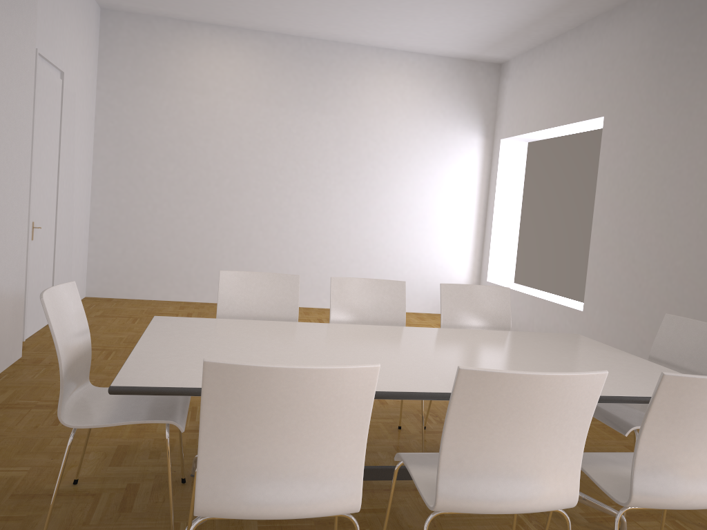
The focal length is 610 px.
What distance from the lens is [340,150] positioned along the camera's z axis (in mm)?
8067

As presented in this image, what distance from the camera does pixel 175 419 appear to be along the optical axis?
237cm

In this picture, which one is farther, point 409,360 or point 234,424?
point 409,360

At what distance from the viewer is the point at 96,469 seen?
116 inches

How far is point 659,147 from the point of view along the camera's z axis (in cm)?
519

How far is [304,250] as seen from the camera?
8.08 meters

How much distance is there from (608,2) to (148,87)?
17.2ft

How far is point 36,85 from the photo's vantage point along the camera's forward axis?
5120 millimetres

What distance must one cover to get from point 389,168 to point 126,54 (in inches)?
141

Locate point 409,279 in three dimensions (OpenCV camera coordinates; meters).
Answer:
(0.76, 0.37, 8.40)

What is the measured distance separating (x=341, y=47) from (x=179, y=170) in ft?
8.58

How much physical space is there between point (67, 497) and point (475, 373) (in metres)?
1.97

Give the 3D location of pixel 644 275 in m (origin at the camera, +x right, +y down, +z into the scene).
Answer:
(2.50, 0.20, 5.26)

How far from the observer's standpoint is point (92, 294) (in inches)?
299

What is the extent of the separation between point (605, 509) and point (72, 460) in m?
2.53

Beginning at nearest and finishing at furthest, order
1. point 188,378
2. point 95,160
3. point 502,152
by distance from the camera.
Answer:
point 188,378
point 95,160
point 502,152

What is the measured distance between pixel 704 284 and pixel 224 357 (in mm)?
3842

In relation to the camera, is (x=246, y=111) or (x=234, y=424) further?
(x=246, y=111)

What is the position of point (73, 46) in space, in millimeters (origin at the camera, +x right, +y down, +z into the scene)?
(-2859, -2101, 6251)

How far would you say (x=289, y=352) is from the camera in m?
2.58

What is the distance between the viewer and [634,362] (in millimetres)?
2942

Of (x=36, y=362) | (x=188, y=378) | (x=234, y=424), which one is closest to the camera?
(x=234, y=424)

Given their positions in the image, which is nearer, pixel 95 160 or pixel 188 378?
pixel 188 378
